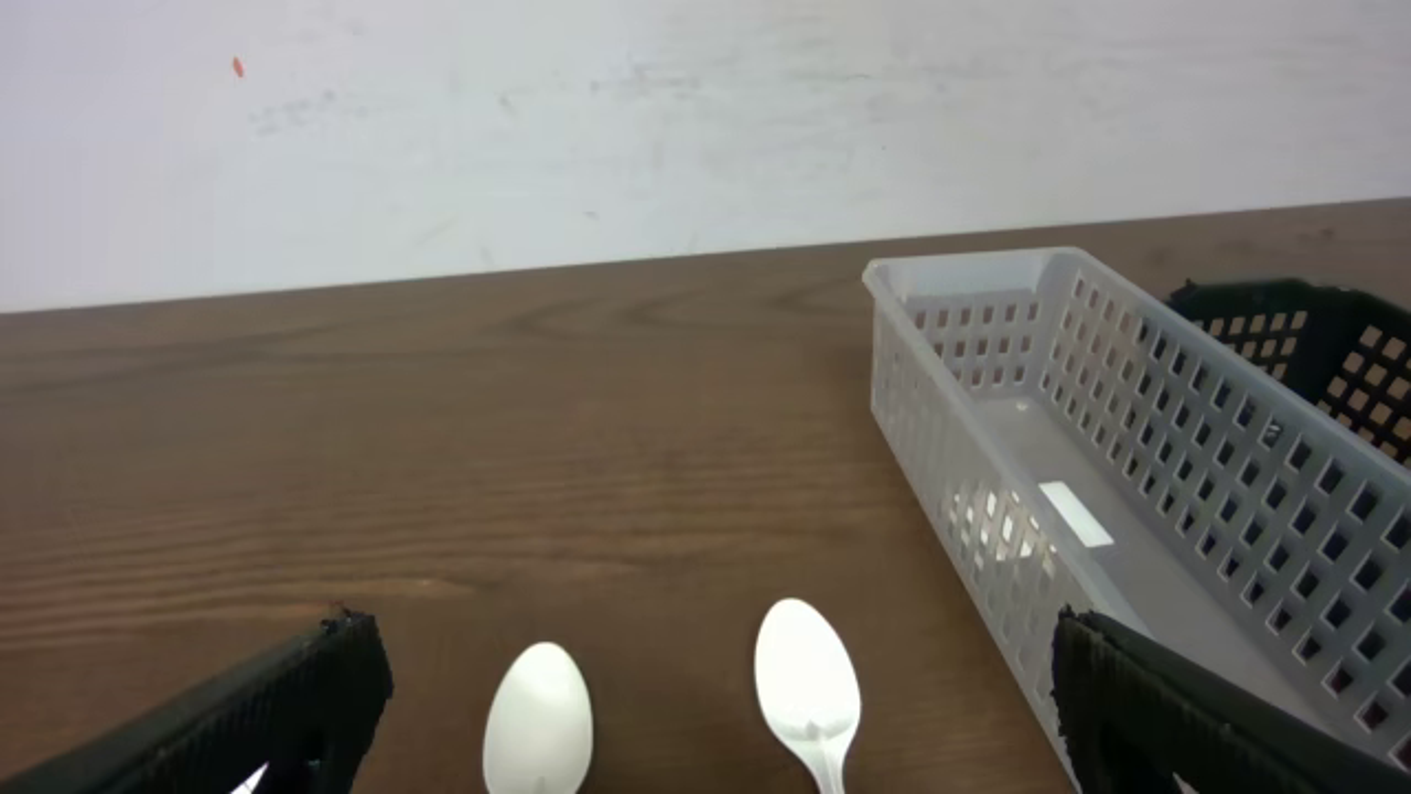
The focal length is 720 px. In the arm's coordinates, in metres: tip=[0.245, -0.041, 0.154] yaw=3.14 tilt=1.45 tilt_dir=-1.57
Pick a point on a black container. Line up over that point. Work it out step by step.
Black container: at (1319, 334)
Going straight down, the gripper lands: below the picture
Offset right in the picture: about 0.316 m
Offset up in the picture: about 0.265 m
Picture right, in the arm's axes = (cos(yaw), sin(yaw)) = (cos(3.14), sin(3.14)) = (-1.000, 0.002)
Picture up, in the arm's axes = (-sin(yaw), cos(yaw)) = (-0.002, -1.000)
Move = offset right * picture right + offset up * picture up = 0.316 * (-1.000, 0.002) + 0.265 * (-0.002, -1.000) = (-0.317, -0.264) m
New position = tip + move = (0.245, -0.041) + (-0.317, -0.264) = (-0.072, -0.305) m
Distance to move = sqrt((-0.317)^2 + (-0.264)^2) = 0.413 m
Lined up to begin with (within 0.02 m)? 0.413 >= 0.02, so no
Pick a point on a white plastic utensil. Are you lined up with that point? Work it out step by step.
White plastic utensil: at (805, 680)
Going straight down, the gripper lands: below the picture
Offset right in the picture: about 0.036 m
Offset up in the picture: about 0.102 m
Picture right, in the arm's axes = (cos(yaw), sin(yaw)) = (cos(3.14), sin(3.14)) = (-1.000, 0.002)
Picture up, in the arm's axes = (-sin(yaw), cos(yaw)) = (-0.002, -1.000)
Move = offset right * picture right + offset up * picture up = 0.036 * (-1.000, 0.002) + 0.102 * (-0.002, -1.000) = (-0.036, -0.102) m
New position = tip + move = (0.245, -0.041) + (-0.036, -0.102) = (0.209, -0.143) m
Distance to move = sqrt((-0.036)^2 + (-0.102)^2) = 0.108 m
Lined up (within 0.02 m)? 0.108 >= 0.02, so no
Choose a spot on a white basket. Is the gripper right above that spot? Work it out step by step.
White basket: at (1050, 382)
Going straight down, the gripper lands: below the picture
Offset right in the picture: about 0.197 m
Offset up in the picture: about 0.288 m
Picture right, in the arm's axes = (cos(yaw), sin(yaw)) = (cos(3.14), sin(3.14)) = (-1.000, 0.002)
Picture up, in the arm's axes = (-sin(yaw), cos(yaw)) = (-0.002, -1.000)
Move = offset right * picture right + offset up * picture up = 0.197 * (-1.000, 0.002) + 0.288 * (-0.002, -1.000) = (-0.198, -0.288) m
New position = tip + move = (0.245, -0.041) + (-0.198, -0.288) = (0.047, -0.329) m
Distance to move = sqrt((-0.198)^2 + (-0.288)^2) = 0.349 m
Lined up (within 0.02 m)? 0.349 >= 0.02, so no
